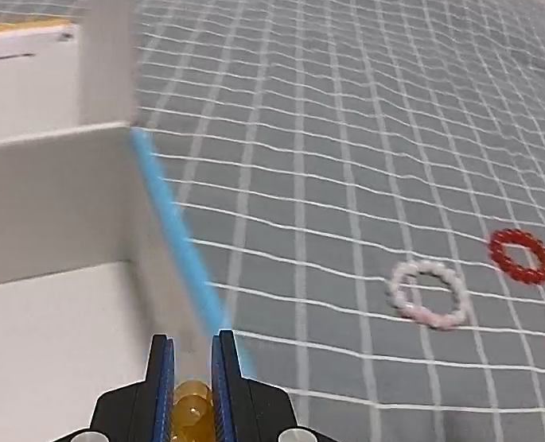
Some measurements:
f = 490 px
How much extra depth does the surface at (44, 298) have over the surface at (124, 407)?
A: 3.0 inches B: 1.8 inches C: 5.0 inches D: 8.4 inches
D
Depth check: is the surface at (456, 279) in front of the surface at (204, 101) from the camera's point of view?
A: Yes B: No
A
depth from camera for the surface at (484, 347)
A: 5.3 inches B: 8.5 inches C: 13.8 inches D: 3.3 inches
C
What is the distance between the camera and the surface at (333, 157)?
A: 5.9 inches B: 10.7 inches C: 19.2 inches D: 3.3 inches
C
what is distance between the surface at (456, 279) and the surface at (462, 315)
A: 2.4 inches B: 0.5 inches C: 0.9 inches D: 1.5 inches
D
